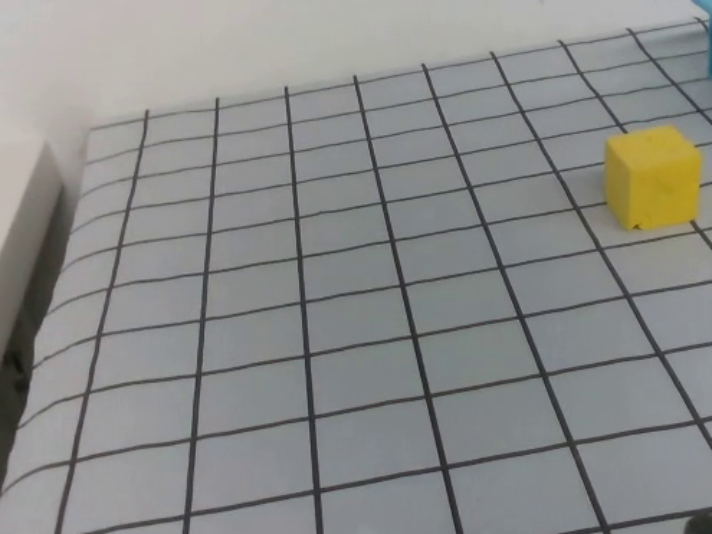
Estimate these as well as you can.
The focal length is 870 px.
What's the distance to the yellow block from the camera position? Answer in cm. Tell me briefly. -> Estimated at 44.4 centimetres.
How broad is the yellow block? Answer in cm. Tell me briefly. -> 4.9 centimetres wide.
